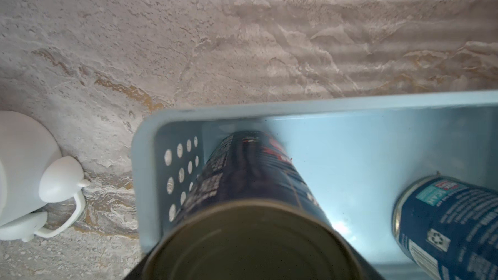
Query: Along the tool's pointing axis, how far past the tip is the dark blue can near (458, 222), in mm? Tell me briefly.
Result: 29 mm more.
Query: I need to center on the light blue basket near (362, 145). Shift left or right? Tell me briefly.
Result: My answer: right.
Query: What is the projected distance from the fingertips to the light blue basket along the approach direction, in mm? Tell me briefly.
Result: Something like 86 mm.
Query: side-to-side offset of the dark blue can near (458, 222) from fingertips
Report lengths in mm. Tell me briefly.
Result: About 148 mm right.
